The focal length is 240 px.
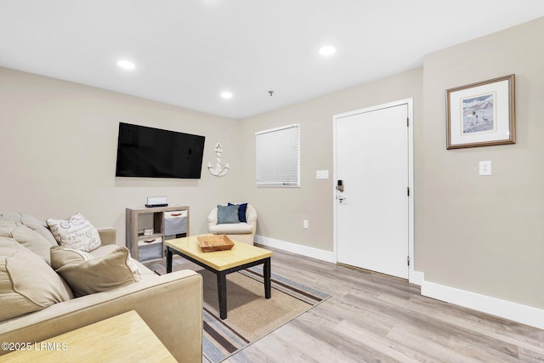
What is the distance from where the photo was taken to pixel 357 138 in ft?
10.5

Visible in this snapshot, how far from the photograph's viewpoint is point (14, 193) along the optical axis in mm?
2748

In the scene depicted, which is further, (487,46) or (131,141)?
(131,141)

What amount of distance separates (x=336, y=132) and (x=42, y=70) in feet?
11.9

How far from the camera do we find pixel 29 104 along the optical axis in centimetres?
284

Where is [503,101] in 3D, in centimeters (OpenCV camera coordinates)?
(193, -67, 204)

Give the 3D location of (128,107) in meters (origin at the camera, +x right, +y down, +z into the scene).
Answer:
(-2.10, -1.08, 3.58)

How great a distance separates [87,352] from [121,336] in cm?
10

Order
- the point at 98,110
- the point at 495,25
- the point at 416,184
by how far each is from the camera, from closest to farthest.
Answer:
1. the point at 495,25
2. the point at 416,184
3. the point at 98,110

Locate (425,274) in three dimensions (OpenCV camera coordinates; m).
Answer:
(1.54, 0.93, 2.45)

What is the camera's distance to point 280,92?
346 centimetres

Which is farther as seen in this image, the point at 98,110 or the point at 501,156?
the point at 98,110

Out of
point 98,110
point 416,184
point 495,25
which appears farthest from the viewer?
point 98,110

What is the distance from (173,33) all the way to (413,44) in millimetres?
2176

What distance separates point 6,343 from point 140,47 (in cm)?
240

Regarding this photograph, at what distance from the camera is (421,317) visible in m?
2.03

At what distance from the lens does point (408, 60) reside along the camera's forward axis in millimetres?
2570

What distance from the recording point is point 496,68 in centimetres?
208

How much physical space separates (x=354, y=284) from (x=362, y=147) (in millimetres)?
1662

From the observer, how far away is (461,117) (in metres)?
2.25

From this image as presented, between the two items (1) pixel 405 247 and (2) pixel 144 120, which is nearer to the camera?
(1) pixel 405 247

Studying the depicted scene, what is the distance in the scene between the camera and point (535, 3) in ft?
5.76

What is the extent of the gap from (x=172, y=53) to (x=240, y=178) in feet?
9.24
